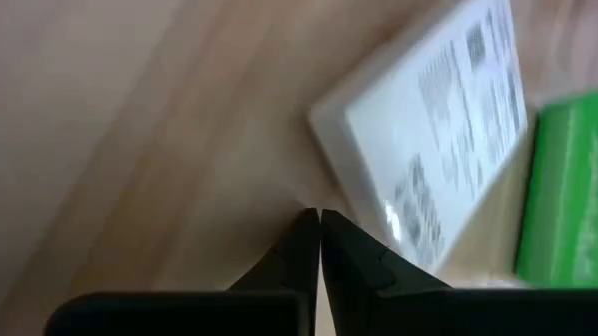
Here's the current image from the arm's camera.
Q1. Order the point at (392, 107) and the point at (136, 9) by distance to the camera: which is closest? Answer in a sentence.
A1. Out of the point at (392, 107) and the point at (136, 9), closest to the camera is the point at (136, 9).

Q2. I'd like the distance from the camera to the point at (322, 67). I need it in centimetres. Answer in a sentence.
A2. The distance between the lens and the point at (322, 67) is 8.8 cm.

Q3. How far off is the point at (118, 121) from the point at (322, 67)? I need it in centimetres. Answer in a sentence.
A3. distance from the point at (322, 67) to the point at (118, 121) is roughly 5.2 cm

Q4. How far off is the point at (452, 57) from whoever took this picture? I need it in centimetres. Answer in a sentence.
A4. Judging by eye, the point at (452, 57) is 10.1 cm from the camera.

